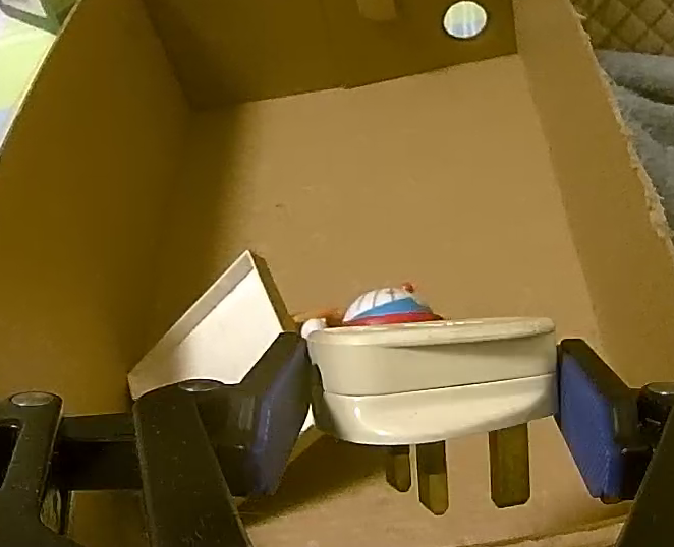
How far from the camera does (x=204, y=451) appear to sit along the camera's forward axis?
8.4 centimetres

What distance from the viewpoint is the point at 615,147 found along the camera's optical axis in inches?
8.27

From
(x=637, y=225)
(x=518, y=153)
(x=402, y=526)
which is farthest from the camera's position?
(x=518, y=153)

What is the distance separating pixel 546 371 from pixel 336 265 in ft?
0.80

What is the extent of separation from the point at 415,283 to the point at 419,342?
0.23 m

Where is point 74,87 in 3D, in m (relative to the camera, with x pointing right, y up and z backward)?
(-0.120, 0.080, -0.325)

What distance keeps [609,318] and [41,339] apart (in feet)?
0.71

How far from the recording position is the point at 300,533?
0.28 metres

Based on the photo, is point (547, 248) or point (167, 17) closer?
point (547, 248)

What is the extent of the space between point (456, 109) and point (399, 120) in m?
0.03

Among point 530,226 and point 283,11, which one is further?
point 283,11

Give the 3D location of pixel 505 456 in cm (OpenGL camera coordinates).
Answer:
(3.0, -3.3, -13.3)

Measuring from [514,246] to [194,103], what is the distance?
0.22 metres

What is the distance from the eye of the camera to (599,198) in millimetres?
255

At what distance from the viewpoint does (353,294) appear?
0.36 meters

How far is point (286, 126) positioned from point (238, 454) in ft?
1.17

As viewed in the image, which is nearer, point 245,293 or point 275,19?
point 245,293

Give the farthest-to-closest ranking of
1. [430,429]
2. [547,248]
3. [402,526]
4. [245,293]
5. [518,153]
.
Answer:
[518,153], [547,248], [245,293], [402,526], [430,429]

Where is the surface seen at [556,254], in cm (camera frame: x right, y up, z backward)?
(10.0, 0.8, -33.9)

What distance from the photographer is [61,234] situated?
303 mm

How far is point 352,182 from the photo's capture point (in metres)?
0.40

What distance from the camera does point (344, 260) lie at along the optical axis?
0.37m

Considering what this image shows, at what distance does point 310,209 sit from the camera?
394mm
